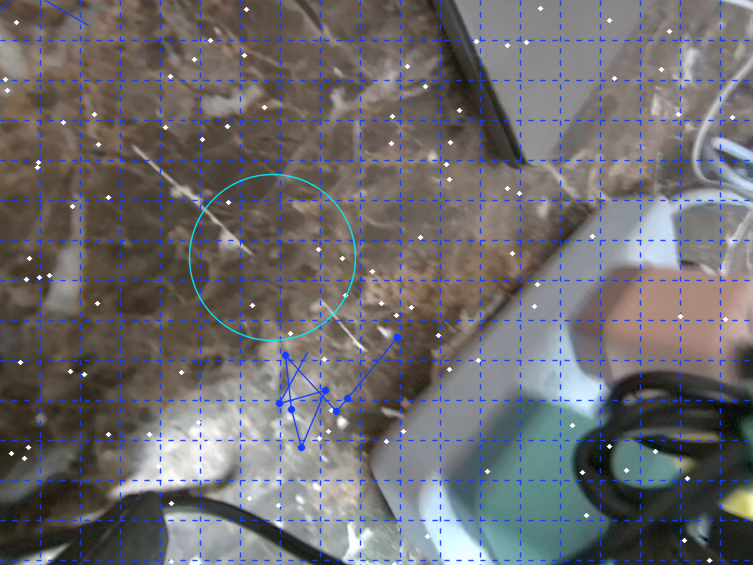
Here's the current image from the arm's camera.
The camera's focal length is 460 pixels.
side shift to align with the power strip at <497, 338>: 4.3 centimeters to the right.
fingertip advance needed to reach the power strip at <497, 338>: 7.4 centimeters.
